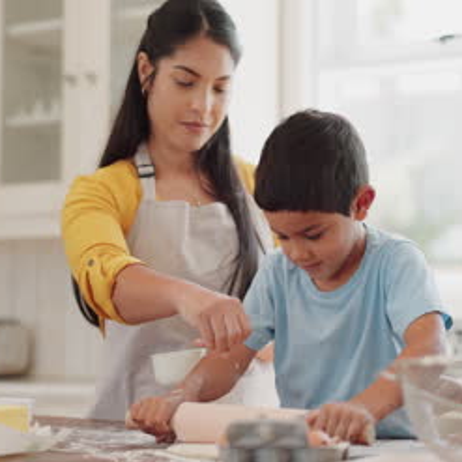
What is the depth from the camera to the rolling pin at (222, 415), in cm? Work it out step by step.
Edges: (172, 421), (374, 432)
Actual size across the view ≈ 24.4 cm
Size in the image = sqrt((374 - 172)^2 + (432 - 421)^2) = 202 px
Focal length ≈ 950 px
Depth = focal length * actual size / size in the image = 950 * 24.4 / 202 = 114.8 cm
